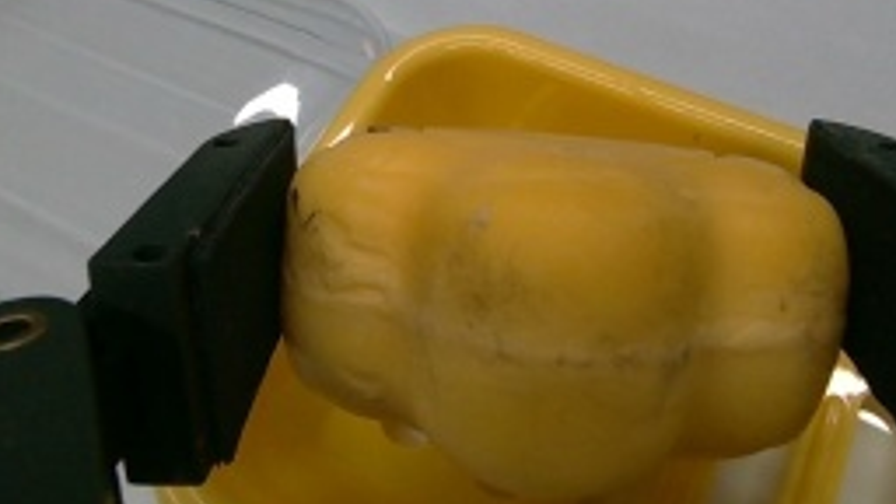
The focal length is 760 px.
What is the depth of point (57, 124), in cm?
17.9
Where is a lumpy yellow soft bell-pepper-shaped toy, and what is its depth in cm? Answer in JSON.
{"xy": [561, 295], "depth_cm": 6.6}
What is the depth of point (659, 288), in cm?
6.8
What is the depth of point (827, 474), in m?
0.12
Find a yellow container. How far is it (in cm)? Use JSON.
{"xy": [330, 495], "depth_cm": 12.0}
